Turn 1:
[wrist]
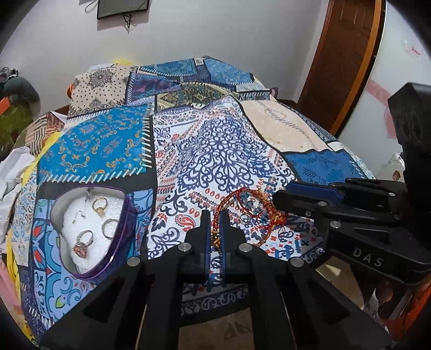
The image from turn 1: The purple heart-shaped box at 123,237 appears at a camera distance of 0.122 metres.
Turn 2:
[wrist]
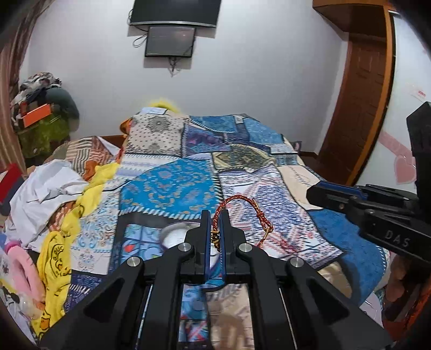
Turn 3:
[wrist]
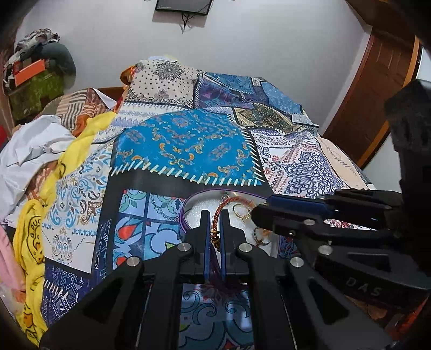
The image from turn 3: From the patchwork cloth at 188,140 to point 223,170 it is 0.075 metres.
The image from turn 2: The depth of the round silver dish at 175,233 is 0.253 metres.
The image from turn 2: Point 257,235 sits 0.244 metres from the camera.
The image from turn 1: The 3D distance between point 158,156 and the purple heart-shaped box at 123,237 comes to 0.133 metres.
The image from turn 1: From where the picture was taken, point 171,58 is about 1.115 metres away.
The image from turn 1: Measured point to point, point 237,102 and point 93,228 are 0.291 metres apart.
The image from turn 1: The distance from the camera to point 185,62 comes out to 0.666 metres.
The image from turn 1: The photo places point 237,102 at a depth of 0.284 metres.
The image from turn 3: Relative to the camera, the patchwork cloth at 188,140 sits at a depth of 0.257 metres.
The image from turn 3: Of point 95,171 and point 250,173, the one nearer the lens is point 95,171.
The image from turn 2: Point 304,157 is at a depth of 2.127 metres.
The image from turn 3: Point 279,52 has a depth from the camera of 1.151 metres.
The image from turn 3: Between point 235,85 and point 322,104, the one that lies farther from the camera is point 322,104.
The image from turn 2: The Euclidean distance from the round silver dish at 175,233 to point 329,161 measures 2.254 metres.
